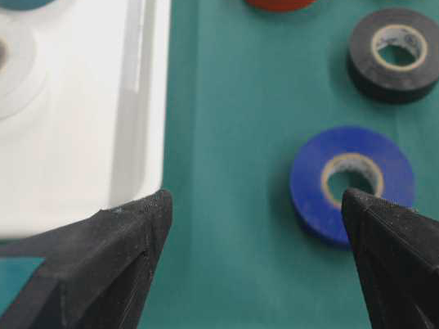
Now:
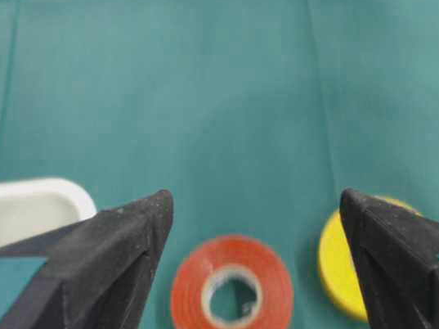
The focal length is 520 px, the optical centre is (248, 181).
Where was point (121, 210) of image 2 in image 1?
on the gripper
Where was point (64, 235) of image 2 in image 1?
on the gripper
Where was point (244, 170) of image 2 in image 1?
out of view
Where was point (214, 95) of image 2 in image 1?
out of view
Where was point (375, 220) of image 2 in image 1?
on the gripper
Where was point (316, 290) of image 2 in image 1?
out of view
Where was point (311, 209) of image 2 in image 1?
out of view
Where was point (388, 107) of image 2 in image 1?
out of view
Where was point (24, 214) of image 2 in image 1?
out of view
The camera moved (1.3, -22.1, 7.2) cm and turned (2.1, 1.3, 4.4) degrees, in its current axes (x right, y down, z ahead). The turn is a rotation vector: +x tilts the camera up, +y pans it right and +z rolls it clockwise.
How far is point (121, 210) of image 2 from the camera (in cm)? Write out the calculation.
Match in image 1: it moves with the camera, so can't triangulate
Depth ≈ 13.3 cm
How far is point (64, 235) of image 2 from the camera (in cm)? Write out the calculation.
Match in image 1: it moves with the camera, so can't triangulate
Depth ≈ 11.3 cm
